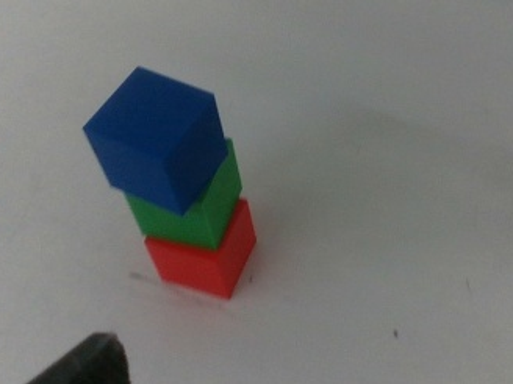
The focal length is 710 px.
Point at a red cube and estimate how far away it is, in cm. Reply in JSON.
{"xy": [204, 270], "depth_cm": 44.2}
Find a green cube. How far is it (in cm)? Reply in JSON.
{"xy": [197, 230], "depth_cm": 41.4}
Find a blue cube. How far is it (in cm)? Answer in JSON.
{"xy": [155, 130], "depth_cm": 36.1}
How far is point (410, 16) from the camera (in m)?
0.622
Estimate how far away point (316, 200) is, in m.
0.510
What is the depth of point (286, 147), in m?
0.543
